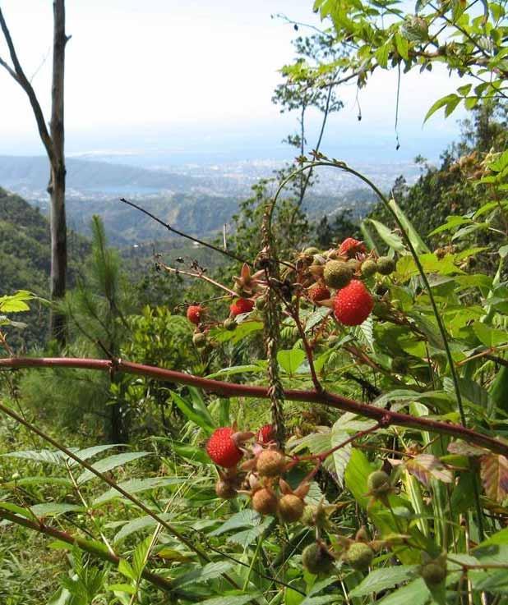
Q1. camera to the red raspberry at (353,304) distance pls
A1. About 36.1cm.

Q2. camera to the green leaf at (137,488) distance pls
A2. About 44.8cm.

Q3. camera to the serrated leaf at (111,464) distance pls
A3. About 44.5cm.

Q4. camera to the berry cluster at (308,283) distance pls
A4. About 38.9cm.

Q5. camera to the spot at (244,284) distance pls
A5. About 33.9cm.

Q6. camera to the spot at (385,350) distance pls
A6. About 50.4cm.

